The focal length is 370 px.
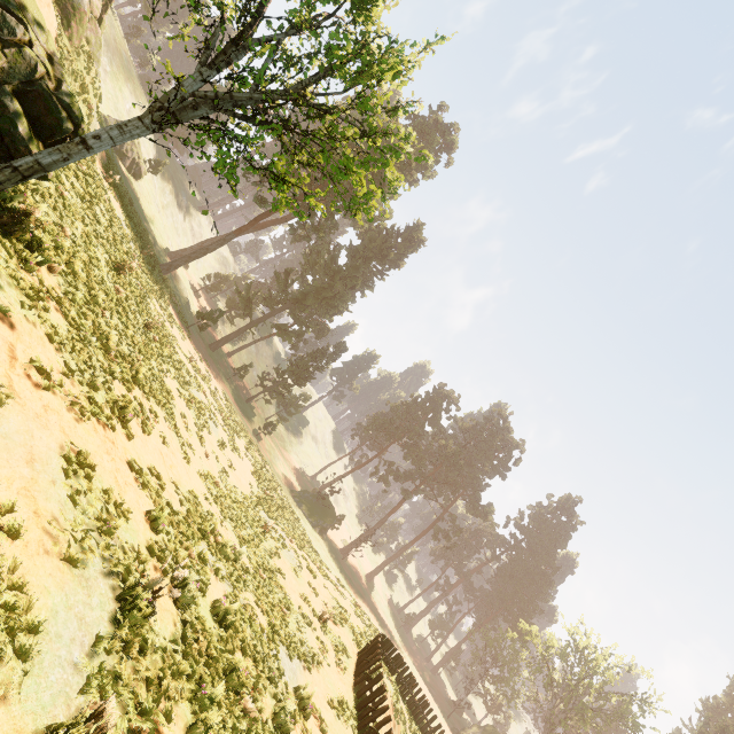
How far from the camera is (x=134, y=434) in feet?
33.7

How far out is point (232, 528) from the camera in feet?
49.7

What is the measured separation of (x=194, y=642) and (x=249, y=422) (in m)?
41.9

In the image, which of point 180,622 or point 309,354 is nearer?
point 180,622

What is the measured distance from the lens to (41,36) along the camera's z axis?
26.1ft

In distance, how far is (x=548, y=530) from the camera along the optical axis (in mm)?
70250

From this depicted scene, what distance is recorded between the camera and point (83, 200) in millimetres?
14320

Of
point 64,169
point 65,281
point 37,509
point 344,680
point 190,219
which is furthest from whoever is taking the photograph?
point 190,219

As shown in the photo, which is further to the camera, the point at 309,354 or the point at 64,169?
the point at 309,354

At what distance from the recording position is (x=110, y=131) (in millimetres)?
7129

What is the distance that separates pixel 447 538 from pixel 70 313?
61.1m

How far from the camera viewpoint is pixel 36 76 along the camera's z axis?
7469 millimetres

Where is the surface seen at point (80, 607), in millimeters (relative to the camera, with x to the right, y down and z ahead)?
(-3774, 3169, 4840)

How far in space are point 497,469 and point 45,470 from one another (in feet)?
224

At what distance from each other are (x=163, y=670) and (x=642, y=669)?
218 feet

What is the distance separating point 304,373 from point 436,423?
23864 millimetres

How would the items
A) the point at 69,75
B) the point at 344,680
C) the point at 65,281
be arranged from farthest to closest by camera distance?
1. the point at 69,75
2. the point at 344,680
3. the point at 65,281

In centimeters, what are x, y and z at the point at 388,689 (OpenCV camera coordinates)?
(102, 1559, 1772)

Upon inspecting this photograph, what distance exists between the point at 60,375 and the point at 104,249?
10.1 m

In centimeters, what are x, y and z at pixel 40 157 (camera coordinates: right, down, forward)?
(-607, -390, 683)

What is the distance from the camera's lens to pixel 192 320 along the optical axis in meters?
42.1

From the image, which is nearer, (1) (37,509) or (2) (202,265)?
(1) (37,509)

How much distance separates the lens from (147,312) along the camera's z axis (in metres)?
18.4
